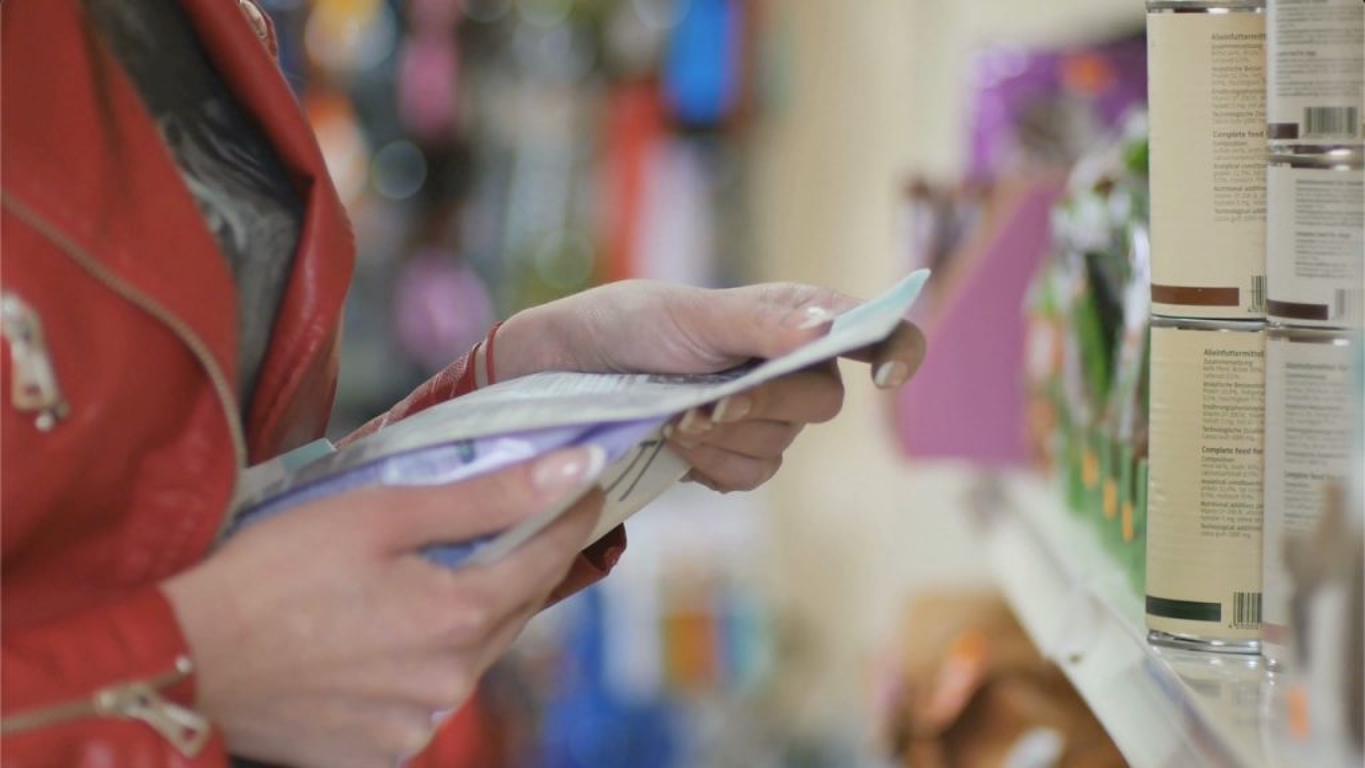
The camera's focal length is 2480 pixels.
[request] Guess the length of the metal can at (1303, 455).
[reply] 107 mm.
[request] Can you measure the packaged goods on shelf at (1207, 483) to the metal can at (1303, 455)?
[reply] 59 mm.
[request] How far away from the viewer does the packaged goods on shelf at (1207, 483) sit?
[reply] 844 mm.
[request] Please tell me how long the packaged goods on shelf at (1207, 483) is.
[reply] 111 mm.
